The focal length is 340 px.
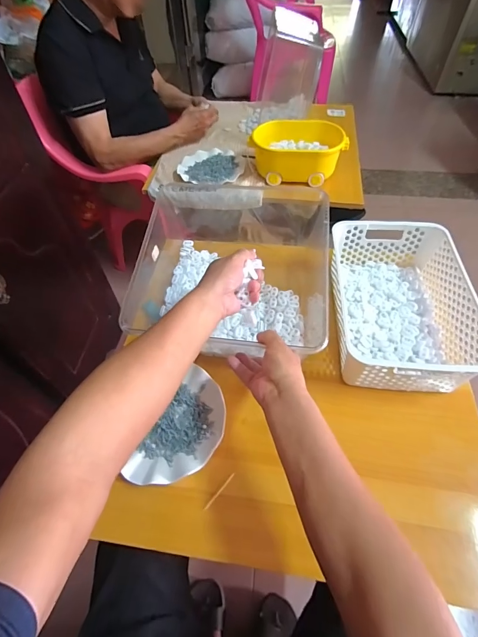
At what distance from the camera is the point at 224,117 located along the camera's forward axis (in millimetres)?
1156

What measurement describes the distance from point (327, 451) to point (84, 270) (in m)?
0.842

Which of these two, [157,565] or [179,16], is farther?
[179,16]

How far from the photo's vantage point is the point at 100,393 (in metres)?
0.314

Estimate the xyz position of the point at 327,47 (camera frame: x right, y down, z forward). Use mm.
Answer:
(486, -1494, 1833)

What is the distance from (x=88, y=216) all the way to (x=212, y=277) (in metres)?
1.223

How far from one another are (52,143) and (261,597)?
4.258 feet

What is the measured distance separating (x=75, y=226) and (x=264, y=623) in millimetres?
1013

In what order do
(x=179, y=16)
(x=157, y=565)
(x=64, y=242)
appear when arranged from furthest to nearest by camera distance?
(x=179, y=16) → (x=64, y=242) → (x=157, y=565)

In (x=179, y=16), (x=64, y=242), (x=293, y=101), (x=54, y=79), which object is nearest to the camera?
(x=64, y=242)

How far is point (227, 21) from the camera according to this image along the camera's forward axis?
83.70 inches

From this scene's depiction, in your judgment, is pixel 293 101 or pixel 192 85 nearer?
pixel 293 101

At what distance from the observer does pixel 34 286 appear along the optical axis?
0.746 metres

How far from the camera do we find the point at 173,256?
0.695 metres

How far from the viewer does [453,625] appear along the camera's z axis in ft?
0.858

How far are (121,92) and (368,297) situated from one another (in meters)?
0.932

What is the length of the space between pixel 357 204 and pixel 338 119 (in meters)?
0.458

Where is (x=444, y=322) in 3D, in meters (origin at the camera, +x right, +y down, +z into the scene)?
(0.364, 0.006, 0.617)

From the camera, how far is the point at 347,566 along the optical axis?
0.301m

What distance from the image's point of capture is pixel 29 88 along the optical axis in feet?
3.195

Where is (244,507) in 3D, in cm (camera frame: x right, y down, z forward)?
(0.6, 25.3, 47.4)

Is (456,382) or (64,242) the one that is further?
(64,242)

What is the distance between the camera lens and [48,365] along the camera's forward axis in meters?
0.829
